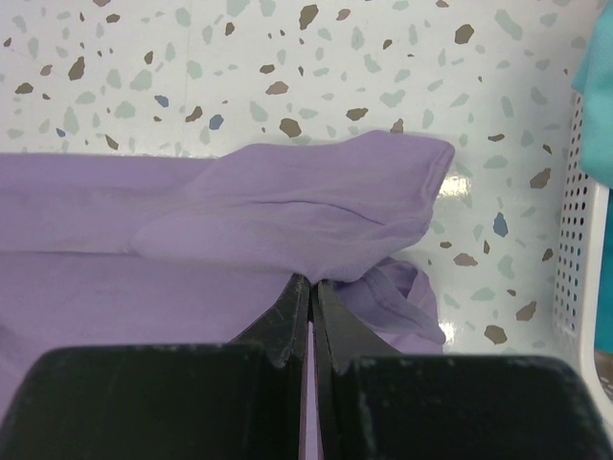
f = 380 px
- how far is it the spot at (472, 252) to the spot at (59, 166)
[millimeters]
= 399
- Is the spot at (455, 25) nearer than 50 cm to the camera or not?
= yes
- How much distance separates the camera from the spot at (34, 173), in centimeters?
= 36.3
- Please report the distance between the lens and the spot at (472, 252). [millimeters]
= 339
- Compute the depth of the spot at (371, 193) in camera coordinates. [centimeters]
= 29.6
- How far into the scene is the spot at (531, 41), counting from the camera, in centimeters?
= 32.5
